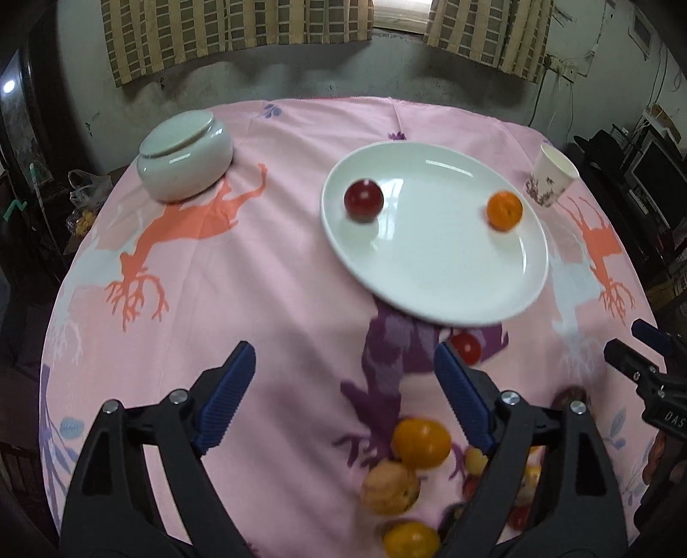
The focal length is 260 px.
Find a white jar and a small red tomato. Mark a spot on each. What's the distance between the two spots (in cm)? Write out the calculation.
White jar: at (187, 153), depth ≈ 24.5 cm
Small red tomato: at (363, 198), depth ≈ 23.6 cm
Offset in the image plane ≈ 21.2 cm
Depth offset = 24.5 - 23.6 = 0.9 cm
Distance = √(offset in the image plane² + depth offset²) = √(21.2² + 0.9²) = 21.2 cm
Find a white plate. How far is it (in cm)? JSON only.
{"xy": [433, 256], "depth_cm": 24.8}
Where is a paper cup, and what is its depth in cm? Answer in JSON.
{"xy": [554, 173], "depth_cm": 24.8}
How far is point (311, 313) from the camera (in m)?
0.22
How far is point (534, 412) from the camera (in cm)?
6.0
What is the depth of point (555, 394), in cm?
17.6
